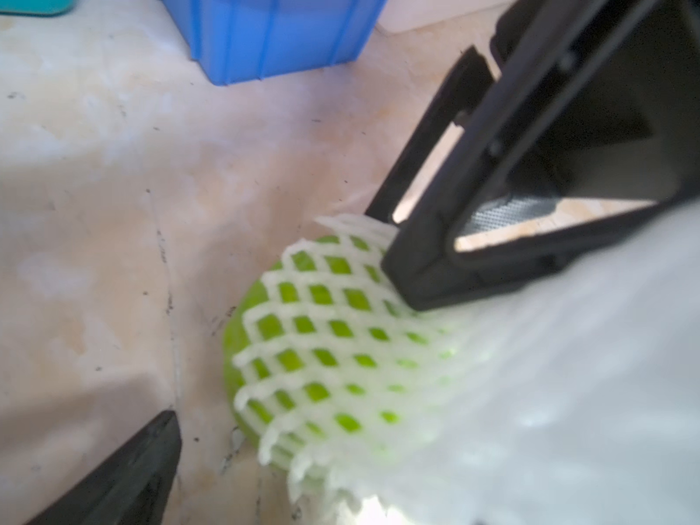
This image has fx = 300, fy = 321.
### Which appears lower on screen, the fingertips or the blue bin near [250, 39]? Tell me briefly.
In the frame, the fingertips appear lower than the blue bin near [250, 39].

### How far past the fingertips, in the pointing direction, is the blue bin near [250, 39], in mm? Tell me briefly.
Something like 125 millimeters.

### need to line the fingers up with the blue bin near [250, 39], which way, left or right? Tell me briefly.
Hmm, left.

